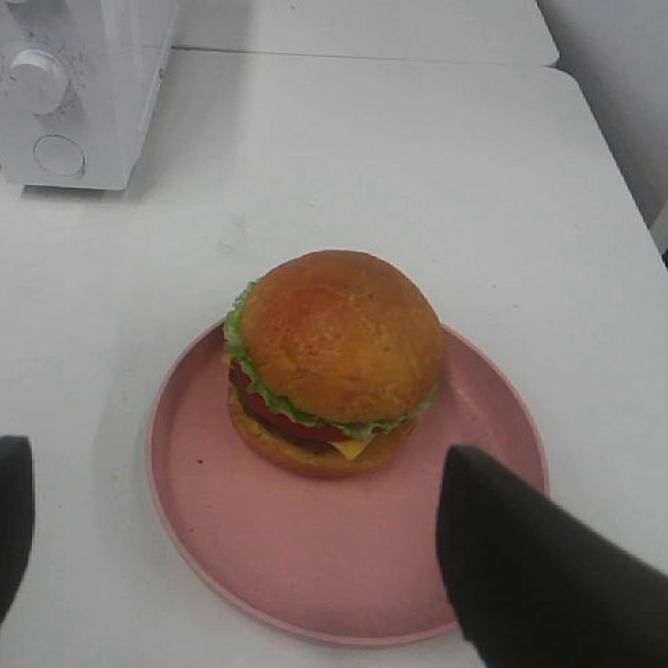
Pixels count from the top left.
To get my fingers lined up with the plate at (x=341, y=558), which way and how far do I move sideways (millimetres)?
right: 52
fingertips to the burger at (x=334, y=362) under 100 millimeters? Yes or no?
No
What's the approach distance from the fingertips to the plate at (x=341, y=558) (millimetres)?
176
